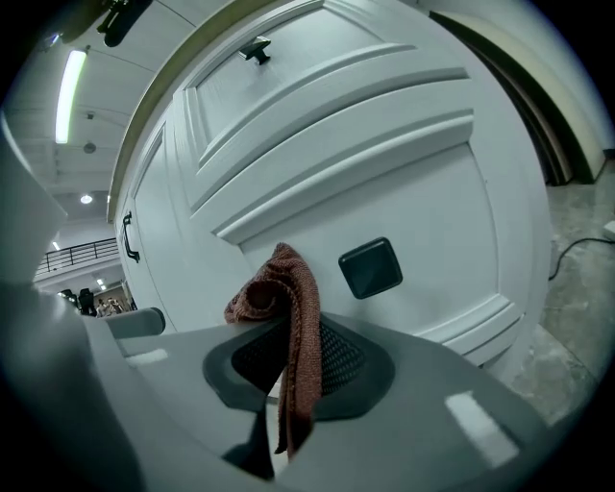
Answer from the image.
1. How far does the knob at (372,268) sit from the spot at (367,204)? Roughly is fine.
4cm.
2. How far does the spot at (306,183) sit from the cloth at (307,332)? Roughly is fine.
10cm.
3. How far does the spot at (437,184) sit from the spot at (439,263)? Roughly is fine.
5cm.
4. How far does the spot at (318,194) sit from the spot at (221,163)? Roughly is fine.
9cm.
